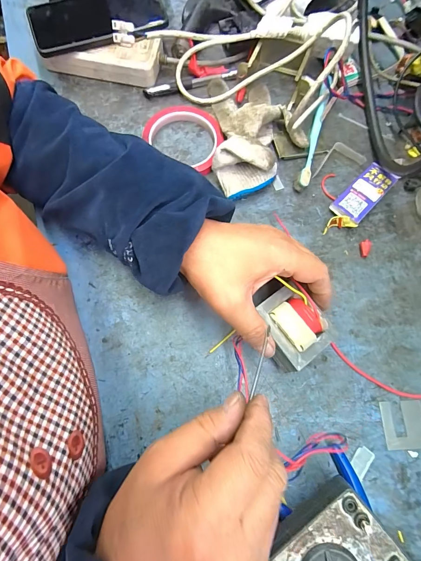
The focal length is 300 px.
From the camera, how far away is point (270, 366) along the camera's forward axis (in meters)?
0.310

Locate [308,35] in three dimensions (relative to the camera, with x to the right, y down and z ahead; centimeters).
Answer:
(12.0, -30.2, 37.0)

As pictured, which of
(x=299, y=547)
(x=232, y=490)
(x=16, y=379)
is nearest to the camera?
(x=232, y=490)

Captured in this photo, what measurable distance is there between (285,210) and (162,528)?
31.8 centimetres

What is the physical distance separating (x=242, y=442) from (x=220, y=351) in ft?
0.485

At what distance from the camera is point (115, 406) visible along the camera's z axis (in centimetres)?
29.3

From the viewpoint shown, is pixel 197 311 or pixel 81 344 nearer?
pixel 81 344

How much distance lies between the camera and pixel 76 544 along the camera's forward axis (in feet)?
0.541

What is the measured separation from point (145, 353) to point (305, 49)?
41.3cm

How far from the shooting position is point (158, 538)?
0.147 metres

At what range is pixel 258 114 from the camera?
0.354m

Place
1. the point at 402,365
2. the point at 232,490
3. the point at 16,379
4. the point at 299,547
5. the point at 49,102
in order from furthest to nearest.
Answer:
the point at 402,365
the point at 49,102
the point at 299,547
the point at 16,379
the point at 232,490

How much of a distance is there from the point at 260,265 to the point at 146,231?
0.098 m

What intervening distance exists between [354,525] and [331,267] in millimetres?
234

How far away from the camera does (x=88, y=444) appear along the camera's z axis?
8.20 inches

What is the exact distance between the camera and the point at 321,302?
0.281m

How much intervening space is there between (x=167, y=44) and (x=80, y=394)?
1.543 ft

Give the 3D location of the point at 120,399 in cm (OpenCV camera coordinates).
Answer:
(-8.9, 11.7, 29.5)

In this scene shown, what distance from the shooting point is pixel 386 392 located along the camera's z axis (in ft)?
1.008

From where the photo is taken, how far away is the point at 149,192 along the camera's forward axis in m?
0.251

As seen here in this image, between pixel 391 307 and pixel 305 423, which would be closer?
pixel 305 423

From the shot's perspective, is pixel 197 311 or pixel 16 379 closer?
pixel 16 379

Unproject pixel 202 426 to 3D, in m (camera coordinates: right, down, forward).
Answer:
(-0.005, 0.091, 0.188)
